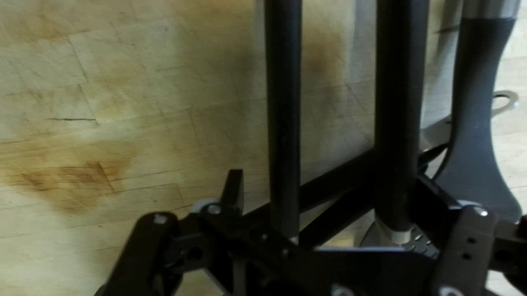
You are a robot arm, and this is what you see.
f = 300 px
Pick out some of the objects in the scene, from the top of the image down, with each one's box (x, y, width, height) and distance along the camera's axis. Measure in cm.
black utensil handle: [373, 0, 56, 244]; 11.2 cm
black utensil handle: [264, 0, 38, 238]; 11.5 cm

